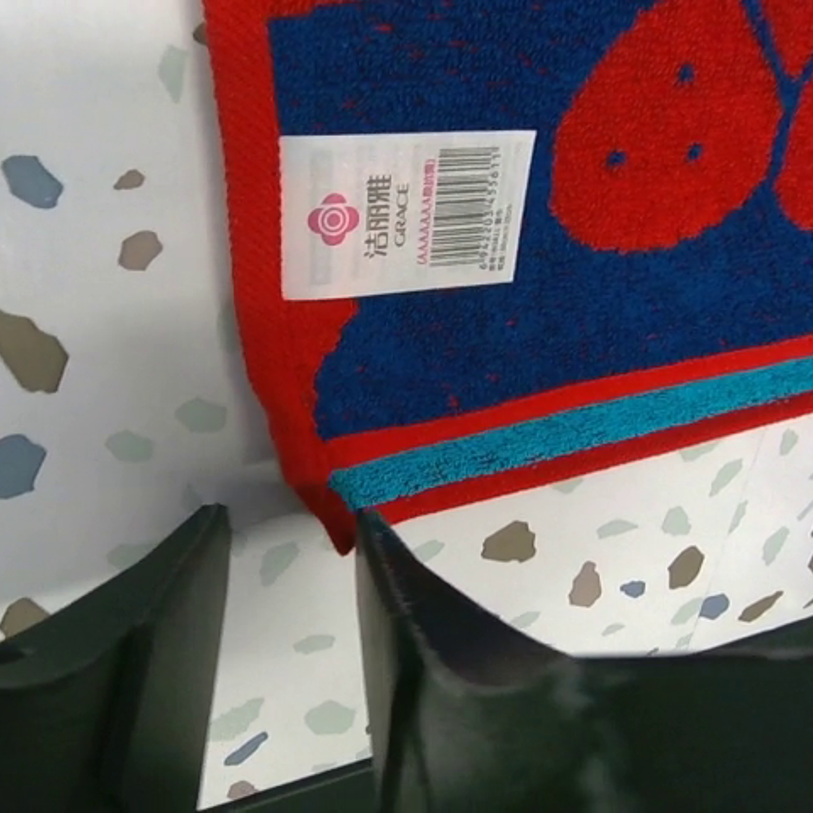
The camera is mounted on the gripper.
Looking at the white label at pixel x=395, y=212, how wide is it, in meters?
Roughly 0.030 m
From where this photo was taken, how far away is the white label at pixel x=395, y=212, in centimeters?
Roughly 12.7 cm
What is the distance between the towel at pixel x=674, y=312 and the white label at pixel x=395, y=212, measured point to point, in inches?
Roughly 3.1 in
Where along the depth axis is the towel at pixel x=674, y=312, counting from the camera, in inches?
Roughly 6.2 in
